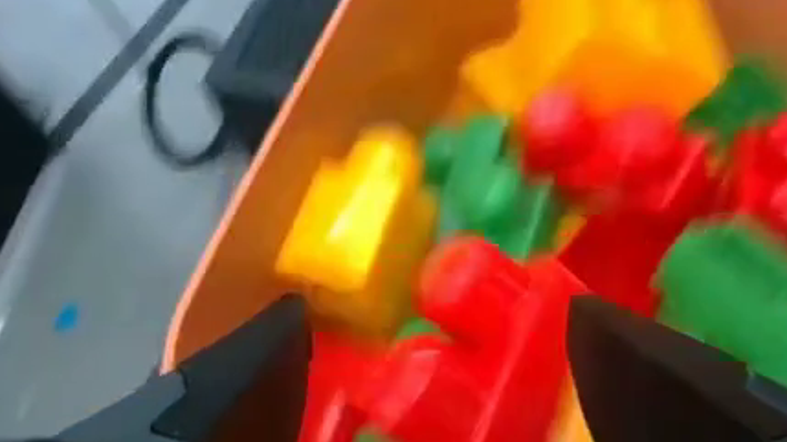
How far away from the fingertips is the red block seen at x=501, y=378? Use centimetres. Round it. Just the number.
6

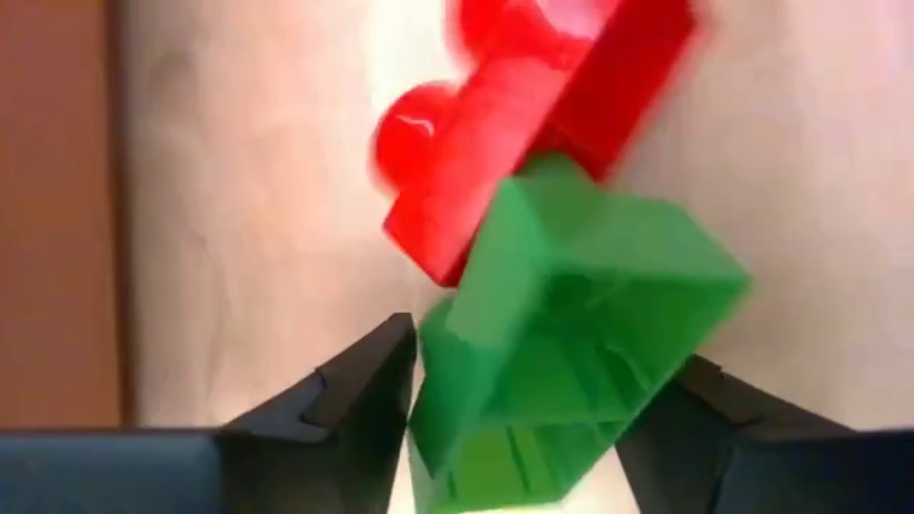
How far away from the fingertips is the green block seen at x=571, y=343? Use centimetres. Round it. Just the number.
4

